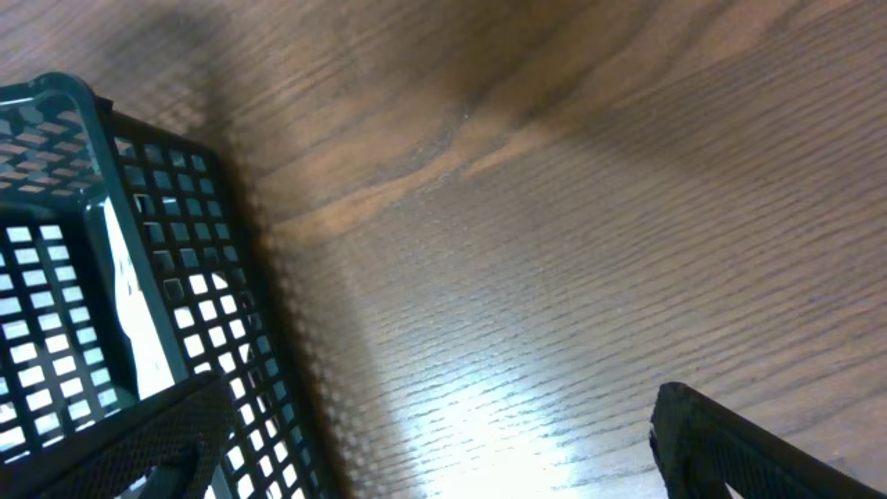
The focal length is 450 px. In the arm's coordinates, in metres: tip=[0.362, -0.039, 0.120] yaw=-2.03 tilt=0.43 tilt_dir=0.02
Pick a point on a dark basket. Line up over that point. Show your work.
Dark basket: pixel (209, 250)
Going straight down, the gripper lands at: (495, 305)
Offset right in the picture ≈ -0.130 m
Offset up in the picture ≈ 0.027 m
Picture right, in the arm's axes = (cos(yaw), sin(yaw)) = (cos(-2.03), sin(-2.03)) = (-0.443, -0.896)
Picture up, in the arm's axes = (-sin(yaw), cos(yaw)) = (0.896, -0.443)
Move = offset right × picture right + offset up × picture up = -0.130 × (-0.443, -0.896) + 0.027 × (0.896, -0.443) = (0.082, 0.105) m
Goal = tip + move = (0.362, -0.039) + (0.082, 0.105) = (0.444, 0.066) m
Distance to move = √(0.082² + 0.105²) = 0.133 m
Lined up before moving (within 0.02 m)? 0.133 ≥ 0.02, so no
